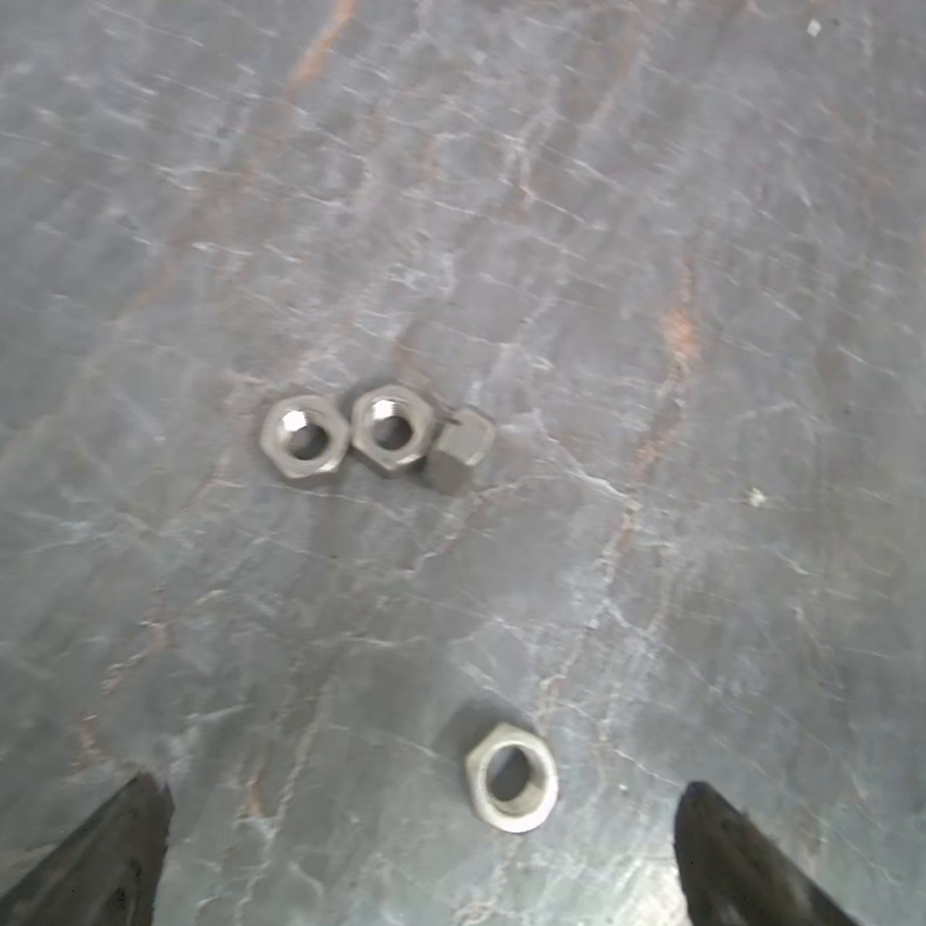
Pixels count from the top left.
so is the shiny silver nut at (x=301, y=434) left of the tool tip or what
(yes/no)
yes
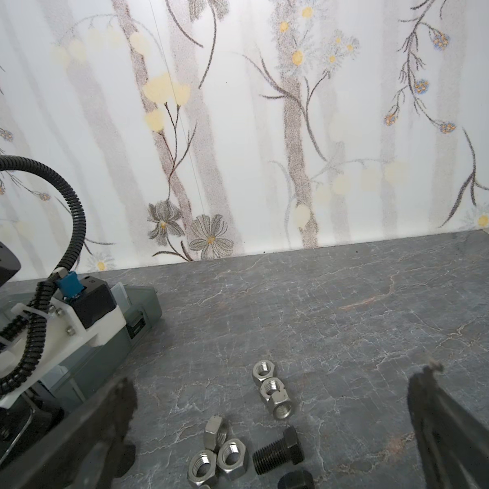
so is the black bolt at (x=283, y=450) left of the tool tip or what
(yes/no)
no
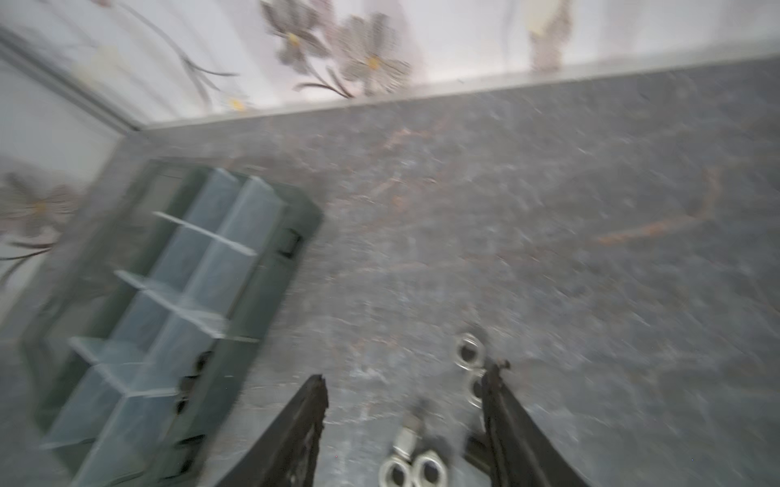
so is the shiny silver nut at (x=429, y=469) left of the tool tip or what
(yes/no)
no
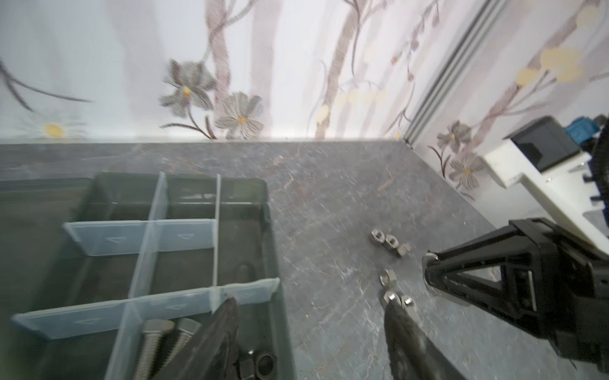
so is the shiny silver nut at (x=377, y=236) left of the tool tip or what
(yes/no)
no
